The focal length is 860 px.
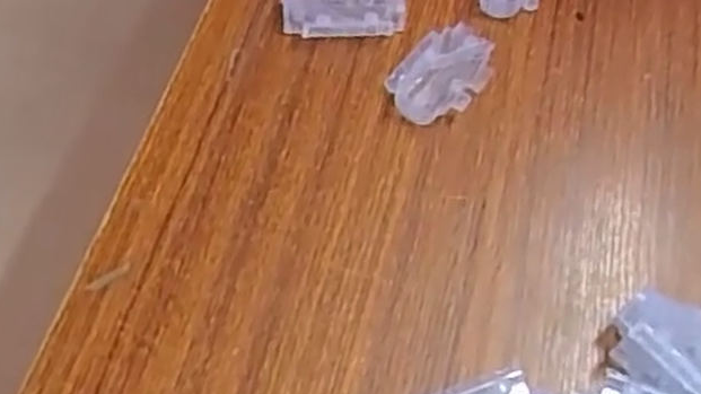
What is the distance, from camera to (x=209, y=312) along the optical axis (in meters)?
0.400

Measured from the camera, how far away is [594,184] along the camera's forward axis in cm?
44.3

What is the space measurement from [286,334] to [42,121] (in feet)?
4.146

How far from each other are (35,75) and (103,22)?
157 mm

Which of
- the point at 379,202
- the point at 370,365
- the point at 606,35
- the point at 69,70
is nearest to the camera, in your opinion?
the point at 370,365

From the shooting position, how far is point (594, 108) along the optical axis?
47.3 centimetres

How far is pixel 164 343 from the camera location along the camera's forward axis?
39.3 cm

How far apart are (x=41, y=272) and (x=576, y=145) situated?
127.3cm

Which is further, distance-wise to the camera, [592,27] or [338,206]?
[592,27]

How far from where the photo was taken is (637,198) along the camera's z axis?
0.444 meters

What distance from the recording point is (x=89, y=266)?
1.341ft

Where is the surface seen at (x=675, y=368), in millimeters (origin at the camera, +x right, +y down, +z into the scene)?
(142, 75, 371)

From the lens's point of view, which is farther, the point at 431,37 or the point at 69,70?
the point at 69,70

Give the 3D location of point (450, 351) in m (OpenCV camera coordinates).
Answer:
(0.047, 0.071, 0.400)

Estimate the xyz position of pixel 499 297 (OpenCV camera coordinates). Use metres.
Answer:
(0.072, 0.048, 0.415)

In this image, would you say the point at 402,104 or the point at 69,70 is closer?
the point at 402,104

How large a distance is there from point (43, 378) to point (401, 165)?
19.5cm

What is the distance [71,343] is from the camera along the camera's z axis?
15.34 inches

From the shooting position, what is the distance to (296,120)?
1.494 feet

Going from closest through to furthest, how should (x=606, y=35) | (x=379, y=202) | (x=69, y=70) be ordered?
(x=379, y=202), (x=606, y=35), (x=69, y=70)

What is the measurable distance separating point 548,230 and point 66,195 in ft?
4.114

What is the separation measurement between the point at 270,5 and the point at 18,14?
3.866 ft

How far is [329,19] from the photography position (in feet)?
1.560
